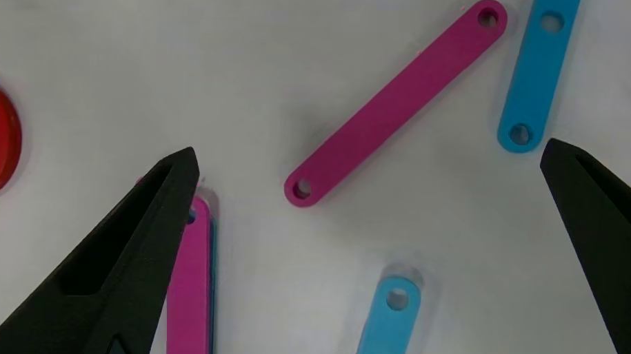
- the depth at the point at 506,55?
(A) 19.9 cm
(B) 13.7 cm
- (A)
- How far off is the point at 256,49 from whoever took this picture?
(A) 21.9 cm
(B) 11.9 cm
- (A)
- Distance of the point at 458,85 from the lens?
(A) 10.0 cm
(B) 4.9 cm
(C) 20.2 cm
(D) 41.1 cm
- (C)
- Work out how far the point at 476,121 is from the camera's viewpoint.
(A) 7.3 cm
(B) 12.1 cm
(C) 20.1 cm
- (C)
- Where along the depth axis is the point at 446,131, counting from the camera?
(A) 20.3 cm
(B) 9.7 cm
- (A)
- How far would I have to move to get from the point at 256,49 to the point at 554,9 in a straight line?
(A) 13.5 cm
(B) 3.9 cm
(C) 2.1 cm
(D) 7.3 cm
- (A)
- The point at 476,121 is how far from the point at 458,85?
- 1.9 cm
